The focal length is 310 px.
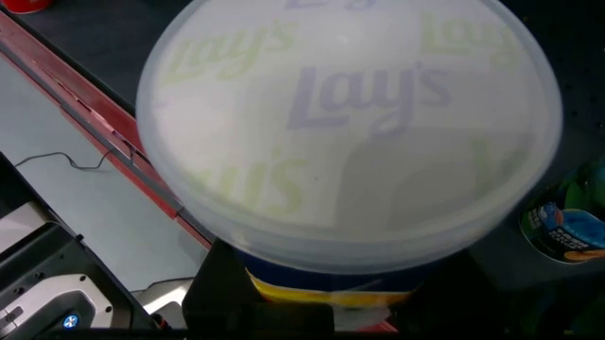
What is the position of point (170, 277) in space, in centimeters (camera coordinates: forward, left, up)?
(114.0, 47.1, -38.7)

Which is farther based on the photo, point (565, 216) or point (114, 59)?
point (114, 59)

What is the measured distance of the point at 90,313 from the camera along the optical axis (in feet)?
1.320

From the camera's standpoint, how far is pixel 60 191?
1.327 m

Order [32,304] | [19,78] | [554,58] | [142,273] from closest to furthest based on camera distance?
[554,58] → [32,304] → [142,273] → [19,78]

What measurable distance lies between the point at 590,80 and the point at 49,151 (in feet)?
5.859

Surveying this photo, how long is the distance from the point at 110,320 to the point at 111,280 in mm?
54

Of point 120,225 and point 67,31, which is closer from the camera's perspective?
point 67,31

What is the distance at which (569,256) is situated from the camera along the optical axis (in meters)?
0.254

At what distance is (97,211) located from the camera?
1.273m

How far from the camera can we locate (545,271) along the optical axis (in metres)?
0.267

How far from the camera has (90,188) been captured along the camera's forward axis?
1.320 metres

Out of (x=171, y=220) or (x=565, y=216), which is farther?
(x=171, y=220)

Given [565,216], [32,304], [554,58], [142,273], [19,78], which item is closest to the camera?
[565,216]

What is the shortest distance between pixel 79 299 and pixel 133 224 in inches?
35.42

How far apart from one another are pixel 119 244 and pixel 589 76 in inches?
54.43

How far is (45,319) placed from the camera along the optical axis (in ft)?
1.310

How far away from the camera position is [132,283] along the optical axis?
1147mm

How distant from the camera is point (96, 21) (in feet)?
1.524

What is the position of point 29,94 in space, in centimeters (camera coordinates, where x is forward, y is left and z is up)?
(155.0, 133.5, 37.8)

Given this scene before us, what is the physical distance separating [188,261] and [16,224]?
0.762 m

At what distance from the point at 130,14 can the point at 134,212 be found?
3.177 ft

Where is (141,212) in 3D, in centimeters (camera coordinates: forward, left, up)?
(124.7, 63.2, -16.7)
